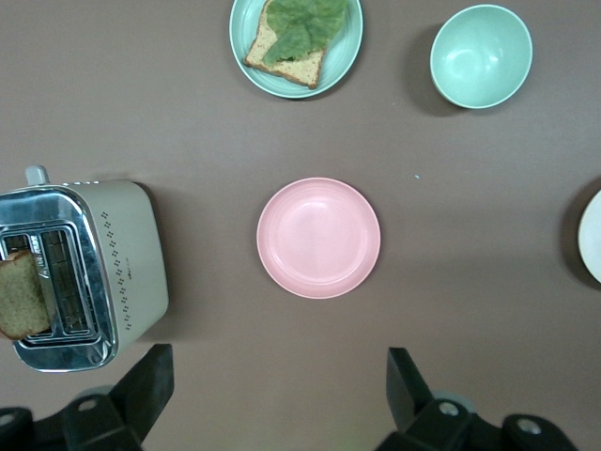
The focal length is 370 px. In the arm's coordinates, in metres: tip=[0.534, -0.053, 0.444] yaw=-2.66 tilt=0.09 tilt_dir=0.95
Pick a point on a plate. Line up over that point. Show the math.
Plate: pixel (317, 230)
Spot straight below the gripper: (318, 232)
Error right in the picture: about -0.001 m
Error up in the picture: about 0.003 m
Picture right, in the arm's axes = (cos(yaw), sin(yaw)) = (cos(-2.66), sin(-2.66)) = (-0.886, -0.463)
Picture up, in the arm's axes = (-sin(yaw), cos(yaw)) = (0.463, -0.886)
Move = error right * picture right + error up * picture up = -0.001 * (-0.886, -0.463) + 0.003 * (0.463, -0.886) = (0.002, -0.002) m
Goal = tip + move = (0.534, -0.053) + (0.002, -0.002) = (0.536, -0.055) m
Distance to move = sqrt(0.002^2 + (-0.002)^2) = 0.003 m
Already lined up (within 0.02 m)? 0.003 < 0.02, so yes
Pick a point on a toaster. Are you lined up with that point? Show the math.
Toaster: pixel (90, 234)
Spot straight below the gripper: (318, 232)
Error right in the picture: about -0.281 m
Error up in the picture: about 0.024 m
Picture right, in the arm's axes = (cos(yaw), sin(yaw)) = (cos(-2.66), sin(-2.66)) = (-0.886, -0.463)
Picture up, in the arm's axes = (-sin(yaw), cos(yaw)) = (0.463, -0.886)
Move = error right * picture right + error up * picture up = -0.281 * (-0.886, -0.463) + 0.024 * (0.463, -0.886) = (0.260, 0.109) m
Goal = tip + move = (0.534, -0.053) + (0.260, 0.109) = (0.794, 0.056) m
Distance to move = sqrt(0.260^2 + 0.109^2) = 0.282 m
Lined up (within 0.02 m)? 0.282 >= 0.02, so no
